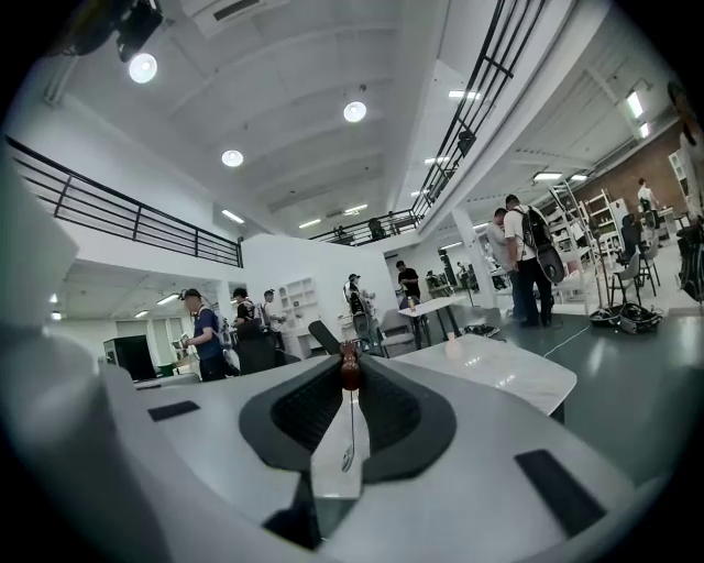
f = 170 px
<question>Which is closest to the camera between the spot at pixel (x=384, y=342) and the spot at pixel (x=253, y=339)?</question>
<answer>spot at pixel (x=253, y=339)</answer>
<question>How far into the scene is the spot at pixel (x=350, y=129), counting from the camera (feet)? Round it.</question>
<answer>13</answer>
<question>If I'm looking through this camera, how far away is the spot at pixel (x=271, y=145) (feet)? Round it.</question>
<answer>13</answer>
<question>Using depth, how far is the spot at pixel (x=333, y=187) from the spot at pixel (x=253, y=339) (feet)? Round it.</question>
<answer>22</answer>
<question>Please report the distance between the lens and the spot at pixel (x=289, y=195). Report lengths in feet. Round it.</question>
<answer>21</answer>
